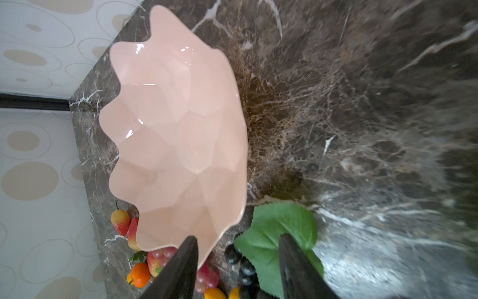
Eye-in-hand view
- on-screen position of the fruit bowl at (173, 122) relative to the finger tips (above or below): above
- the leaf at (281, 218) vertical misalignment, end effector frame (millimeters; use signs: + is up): -32
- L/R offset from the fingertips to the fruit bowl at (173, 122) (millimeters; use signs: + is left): 95
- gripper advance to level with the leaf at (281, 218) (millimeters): 45
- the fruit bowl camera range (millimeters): 250
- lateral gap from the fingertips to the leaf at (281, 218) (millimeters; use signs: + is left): -40
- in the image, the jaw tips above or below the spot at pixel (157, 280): above
